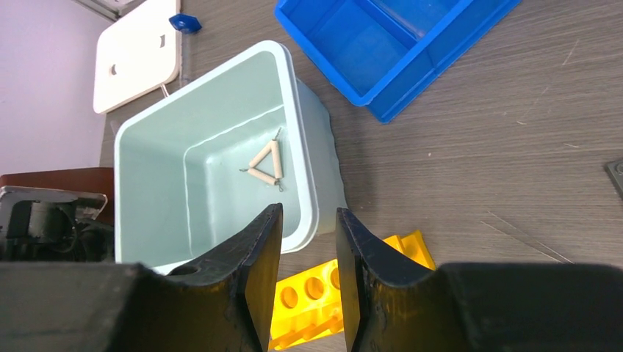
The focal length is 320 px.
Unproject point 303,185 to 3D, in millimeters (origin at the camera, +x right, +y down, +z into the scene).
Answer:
(-9, 8, 276)

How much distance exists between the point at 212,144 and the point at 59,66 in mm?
531

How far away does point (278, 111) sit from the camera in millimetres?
441

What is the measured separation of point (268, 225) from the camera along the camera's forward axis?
0.372 feet

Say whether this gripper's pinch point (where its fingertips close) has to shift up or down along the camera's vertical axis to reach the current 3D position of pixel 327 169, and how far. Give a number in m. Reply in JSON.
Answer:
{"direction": "up", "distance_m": 0.025}

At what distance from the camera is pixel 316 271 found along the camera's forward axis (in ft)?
1.04

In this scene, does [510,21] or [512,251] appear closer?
[512,251]

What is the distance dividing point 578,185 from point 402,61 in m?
0.20

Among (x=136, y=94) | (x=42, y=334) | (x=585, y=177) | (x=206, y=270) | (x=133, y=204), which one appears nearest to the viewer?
(x=42, y=334)

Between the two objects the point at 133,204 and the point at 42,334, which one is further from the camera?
the point at 133,204

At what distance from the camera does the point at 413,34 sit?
0.34 m

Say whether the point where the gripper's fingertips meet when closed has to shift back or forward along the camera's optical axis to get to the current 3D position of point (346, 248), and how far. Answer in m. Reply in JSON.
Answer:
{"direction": "back", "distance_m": 0.049}

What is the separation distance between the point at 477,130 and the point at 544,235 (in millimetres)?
125

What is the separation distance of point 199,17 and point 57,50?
1.263 feet

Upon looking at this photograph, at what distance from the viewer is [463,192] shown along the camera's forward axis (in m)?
0.34

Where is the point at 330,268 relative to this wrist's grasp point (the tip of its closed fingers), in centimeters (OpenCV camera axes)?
(2.0, 7.3, 16.0)

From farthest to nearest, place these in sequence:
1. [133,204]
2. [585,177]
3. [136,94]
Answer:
[136,94]
[133,204]
[585,177]

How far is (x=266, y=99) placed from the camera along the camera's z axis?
413 mm

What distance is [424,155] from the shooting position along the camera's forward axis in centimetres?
37.2

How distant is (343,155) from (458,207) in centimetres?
15.5

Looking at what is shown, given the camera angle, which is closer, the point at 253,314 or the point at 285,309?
the point at 253,314

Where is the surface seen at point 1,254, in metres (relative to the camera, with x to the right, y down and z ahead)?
(-0.350, 0.087, 0.354)

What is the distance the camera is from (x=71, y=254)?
1.391 ft

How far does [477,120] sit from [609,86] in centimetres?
11.4

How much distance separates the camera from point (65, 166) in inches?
29.22

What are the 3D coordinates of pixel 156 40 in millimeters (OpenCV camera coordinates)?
(-337, -293, 675)

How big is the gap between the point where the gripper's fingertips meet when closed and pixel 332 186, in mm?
207
